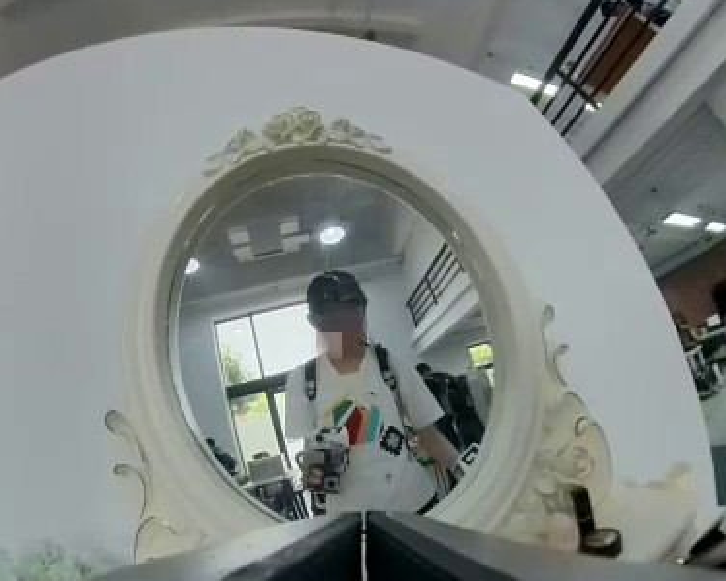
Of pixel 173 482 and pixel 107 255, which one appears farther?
pixel 107 255

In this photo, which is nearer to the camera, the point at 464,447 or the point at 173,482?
the point at 173,482

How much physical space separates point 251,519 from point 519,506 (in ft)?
1.063

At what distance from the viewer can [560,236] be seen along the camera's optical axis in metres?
0.551

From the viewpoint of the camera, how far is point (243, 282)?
1.339 ft

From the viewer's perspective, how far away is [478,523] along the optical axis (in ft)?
0.808

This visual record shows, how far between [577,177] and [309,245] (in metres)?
0.792

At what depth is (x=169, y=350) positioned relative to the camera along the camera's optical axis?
320 millimetres

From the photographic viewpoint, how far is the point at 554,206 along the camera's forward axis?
60.2cm

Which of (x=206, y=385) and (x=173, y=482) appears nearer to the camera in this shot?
(x=173, y=482)

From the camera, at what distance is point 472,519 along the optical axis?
0.814 ft

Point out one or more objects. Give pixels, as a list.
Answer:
- carved oval mirror [336, 352]

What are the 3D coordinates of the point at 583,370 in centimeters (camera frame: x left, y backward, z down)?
(-35.6, -39.3, 11.0)

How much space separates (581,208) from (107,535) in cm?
106.9

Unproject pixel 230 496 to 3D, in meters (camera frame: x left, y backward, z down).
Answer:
(0.144, -0.239, 0.210)

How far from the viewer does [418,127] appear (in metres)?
0.614

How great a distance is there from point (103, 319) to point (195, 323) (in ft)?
0.408

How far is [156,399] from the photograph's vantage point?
266mm
